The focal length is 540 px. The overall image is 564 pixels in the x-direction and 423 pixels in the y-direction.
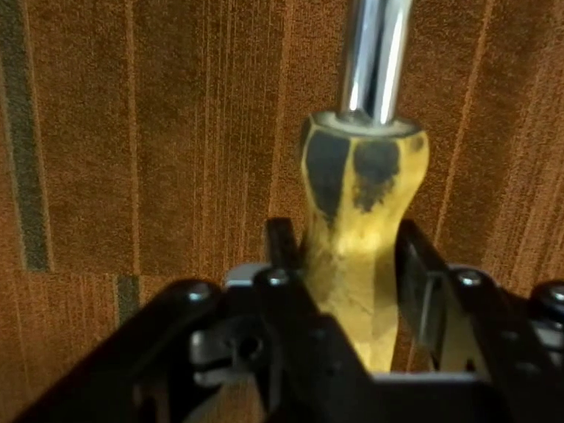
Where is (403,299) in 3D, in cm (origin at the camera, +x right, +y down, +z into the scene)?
(3.7, 2.7, 17.0)

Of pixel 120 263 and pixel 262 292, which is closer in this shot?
pixel 262 292

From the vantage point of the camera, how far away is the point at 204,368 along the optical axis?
0.12 meters

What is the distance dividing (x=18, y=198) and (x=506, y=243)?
102.2 cm

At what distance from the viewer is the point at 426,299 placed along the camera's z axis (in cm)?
14.8

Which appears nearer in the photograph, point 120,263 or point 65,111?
point 65,111

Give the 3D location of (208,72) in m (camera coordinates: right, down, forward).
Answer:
(-0.132, -0.249, 0.950)

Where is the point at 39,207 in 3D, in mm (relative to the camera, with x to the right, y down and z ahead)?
(-476, -8, 1024)

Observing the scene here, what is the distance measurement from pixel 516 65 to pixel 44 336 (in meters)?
1.11

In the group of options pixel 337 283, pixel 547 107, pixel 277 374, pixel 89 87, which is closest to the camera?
pixel 277 374

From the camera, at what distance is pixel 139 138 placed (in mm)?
986

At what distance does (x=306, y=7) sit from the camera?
0.92 meters

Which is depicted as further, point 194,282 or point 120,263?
point 120,263

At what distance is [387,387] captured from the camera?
96mm

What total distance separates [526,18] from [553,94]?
0.537 ft

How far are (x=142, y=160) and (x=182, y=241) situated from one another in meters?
0.19

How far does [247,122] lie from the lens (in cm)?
100.0

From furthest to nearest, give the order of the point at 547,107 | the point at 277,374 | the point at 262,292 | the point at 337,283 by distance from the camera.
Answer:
the point at 547,107 → the point at 337,283 → the point at 262,292 → the point at 277,374

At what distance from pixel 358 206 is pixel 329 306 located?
0.03 meters

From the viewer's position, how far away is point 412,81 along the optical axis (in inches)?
39.93

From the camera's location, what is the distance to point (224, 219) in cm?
108.2

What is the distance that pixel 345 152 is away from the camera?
5.24 inches

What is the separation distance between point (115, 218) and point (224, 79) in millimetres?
351
